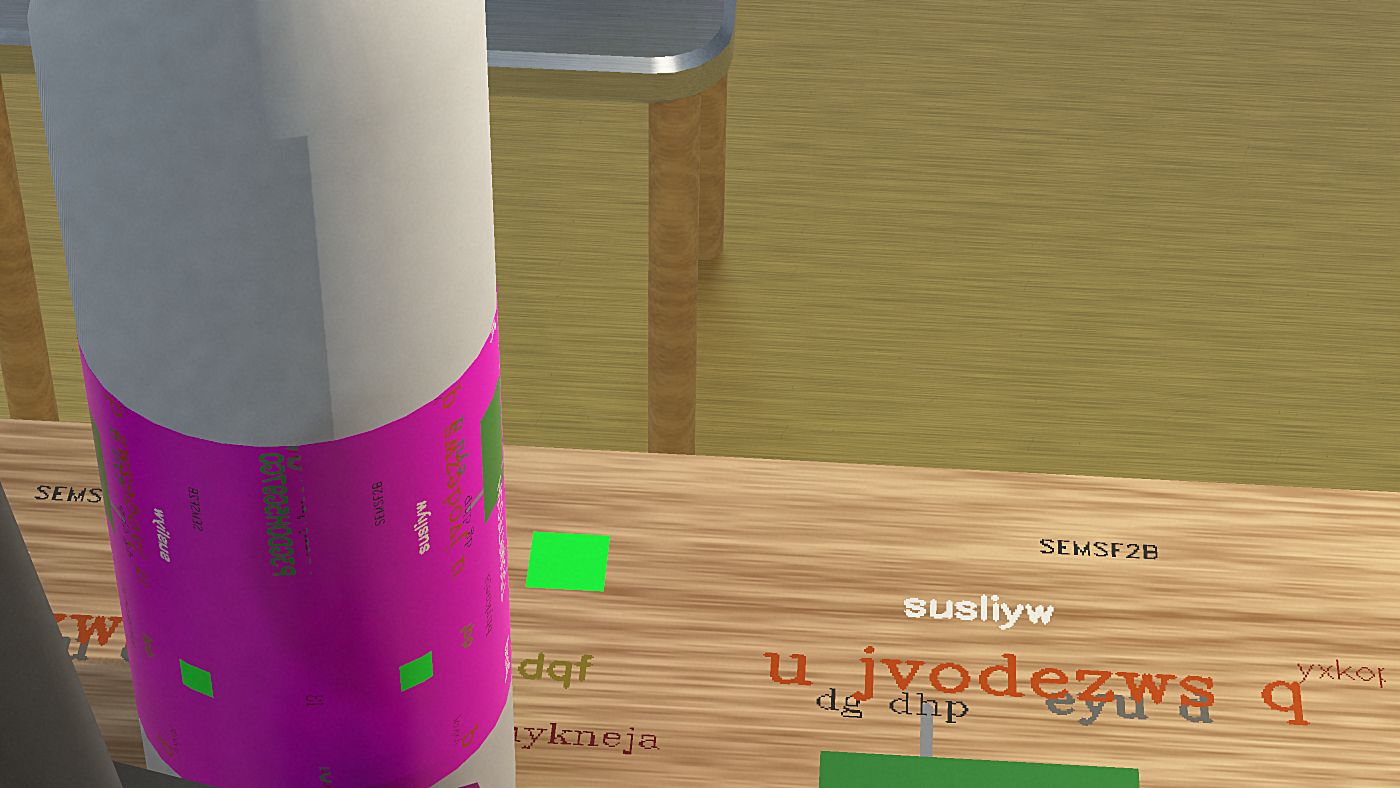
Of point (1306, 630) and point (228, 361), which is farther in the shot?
point (1306, 630)

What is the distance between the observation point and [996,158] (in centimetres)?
234.7

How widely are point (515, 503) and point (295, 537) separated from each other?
0.195 meters

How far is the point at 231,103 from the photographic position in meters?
0.581

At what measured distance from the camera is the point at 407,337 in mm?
629

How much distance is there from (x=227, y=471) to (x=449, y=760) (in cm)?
11.1

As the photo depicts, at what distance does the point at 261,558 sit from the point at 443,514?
0.040m

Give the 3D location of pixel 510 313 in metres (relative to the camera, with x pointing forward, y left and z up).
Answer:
(2.212, 0.132, 0.056)

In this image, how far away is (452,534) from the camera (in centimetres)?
67.6

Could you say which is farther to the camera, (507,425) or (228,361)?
(507,425)

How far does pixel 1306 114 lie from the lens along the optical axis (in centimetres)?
239.1

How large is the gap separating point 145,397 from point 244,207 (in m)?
0.062

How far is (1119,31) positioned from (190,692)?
6.091ft

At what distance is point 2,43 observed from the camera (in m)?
1.678

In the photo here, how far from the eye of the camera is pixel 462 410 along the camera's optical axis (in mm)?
657

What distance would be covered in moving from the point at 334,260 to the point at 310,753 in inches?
5.52

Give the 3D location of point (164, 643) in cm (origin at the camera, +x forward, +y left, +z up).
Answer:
(69.0, 11.6, -5.4)

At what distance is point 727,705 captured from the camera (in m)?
0.793

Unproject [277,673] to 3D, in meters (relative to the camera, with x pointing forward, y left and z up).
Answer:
(0.681, 0.091, -0.060)

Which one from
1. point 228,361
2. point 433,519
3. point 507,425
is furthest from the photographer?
point 507,425

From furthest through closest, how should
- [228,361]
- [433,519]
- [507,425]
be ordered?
1. [507,425]
2. [433,519]
3. [228,361]

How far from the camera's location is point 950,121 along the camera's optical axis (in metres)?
2.379

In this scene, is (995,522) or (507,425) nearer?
(995,522)
